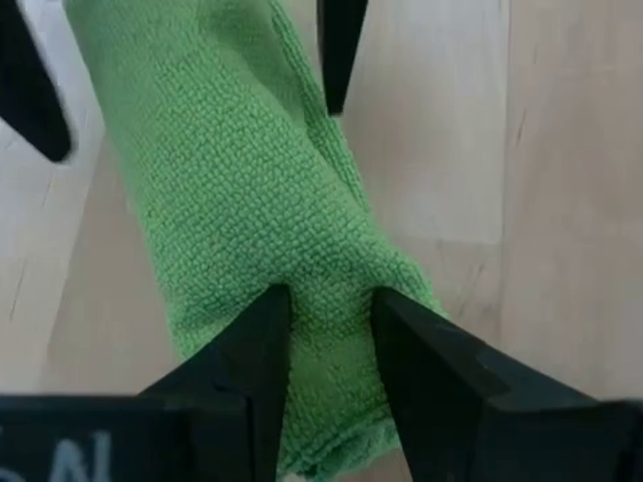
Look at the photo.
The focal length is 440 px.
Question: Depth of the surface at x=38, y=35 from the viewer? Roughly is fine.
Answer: About 18 cm

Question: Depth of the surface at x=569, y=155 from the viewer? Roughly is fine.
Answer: About 15 cm

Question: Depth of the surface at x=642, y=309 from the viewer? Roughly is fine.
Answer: About 13 cm

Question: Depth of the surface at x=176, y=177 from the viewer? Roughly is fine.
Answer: About 12 cm

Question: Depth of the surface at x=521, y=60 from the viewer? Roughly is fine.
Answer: About 16 cm

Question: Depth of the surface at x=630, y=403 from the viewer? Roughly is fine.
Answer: About 4 cm

